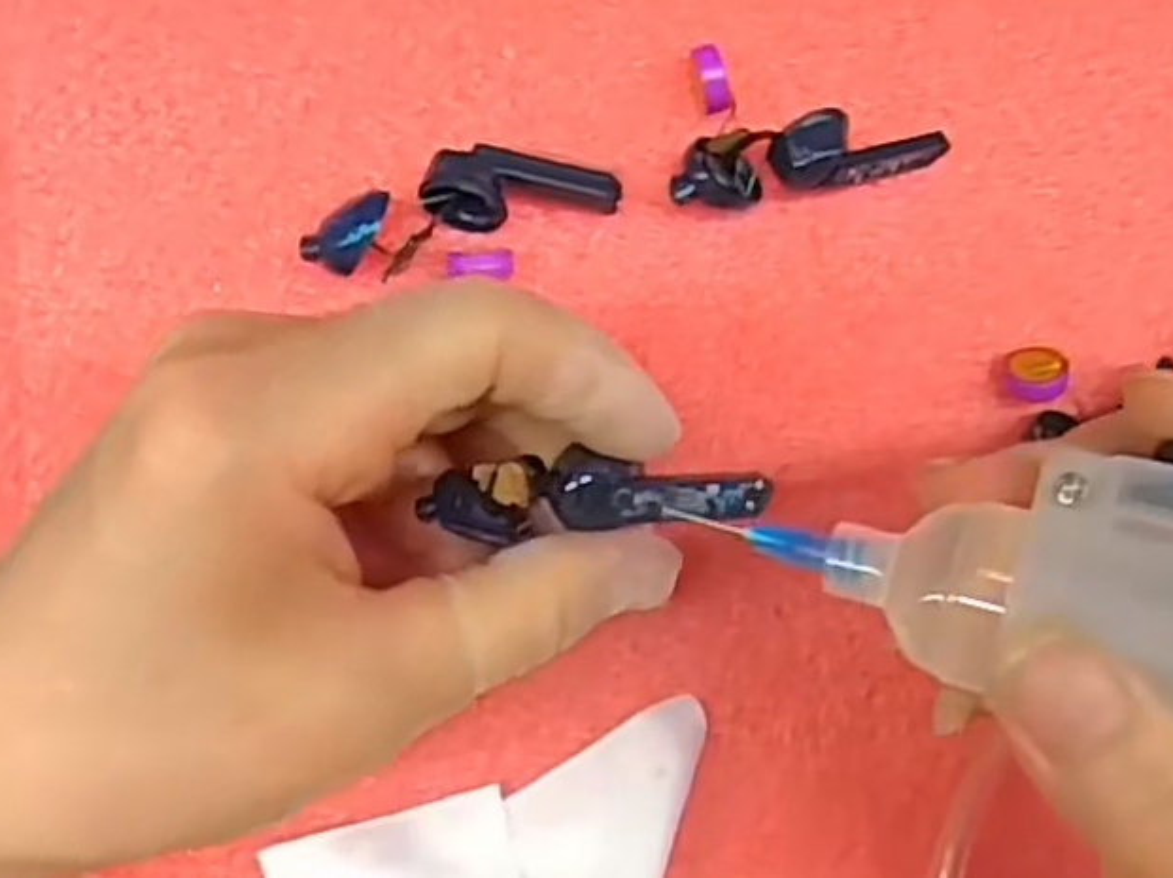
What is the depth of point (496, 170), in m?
0.213
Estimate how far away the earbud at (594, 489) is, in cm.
19.7
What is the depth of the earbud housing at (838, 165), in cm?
22.9
